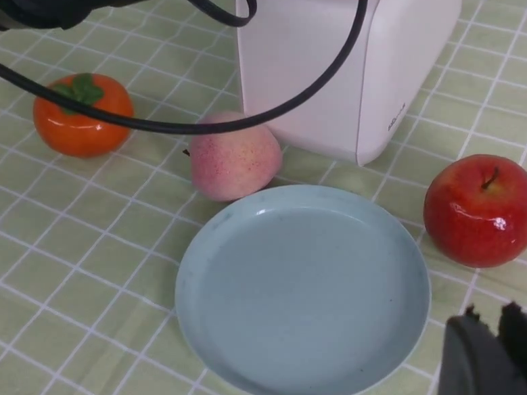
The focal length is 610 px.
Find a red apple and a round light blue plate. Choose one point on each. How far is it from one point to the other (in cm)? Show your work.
Red apple: at (483, 200), depth ≈ 41.8 cm
Round light blue plate: at (303, 287), depth ≈ 47.0 cm
Offset in the image plane ≈ 13.4 cm
Depth offset = 47.0 - 41.8 = 5.2 cm
Distance = √(offset in the image plane² + depth offset²) = √(13.4² + 5.2²) = 14.4 cm
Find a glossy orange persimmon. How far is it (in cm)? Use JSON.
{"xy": [77, 136], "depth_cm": 54.5}
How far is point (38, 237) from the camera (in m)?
0.54
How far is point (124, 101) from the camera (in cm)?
56.2
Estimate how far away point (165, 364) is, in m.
0.45
